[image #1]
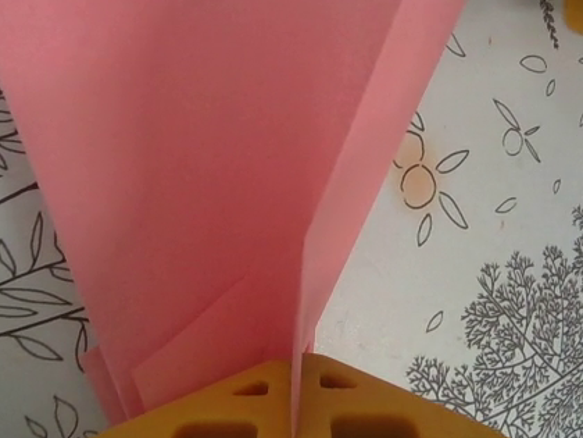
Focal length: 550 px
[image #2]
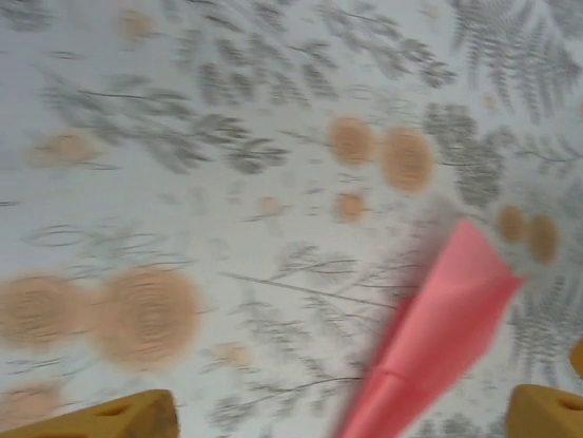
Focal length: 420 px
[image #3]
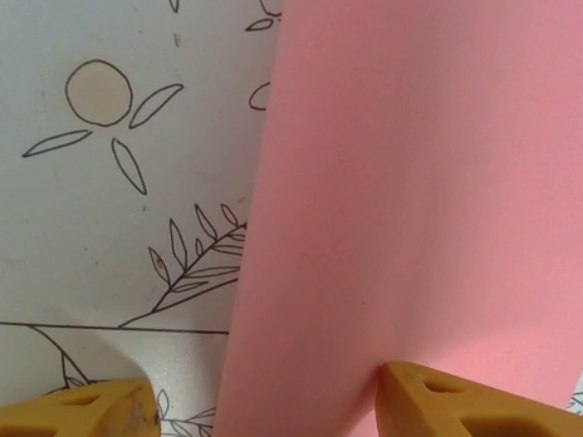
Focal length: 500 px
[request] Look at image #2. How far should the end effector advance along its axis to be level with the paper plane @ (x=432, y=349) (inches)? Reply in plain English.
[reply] 5.3 inches in the pointing direction.
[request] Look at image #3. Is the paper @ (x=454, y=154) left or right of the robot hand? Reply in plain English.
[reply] Right, as far as I can tell.
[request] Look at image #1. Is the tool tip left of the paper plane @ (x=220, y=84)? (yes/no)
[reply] No.
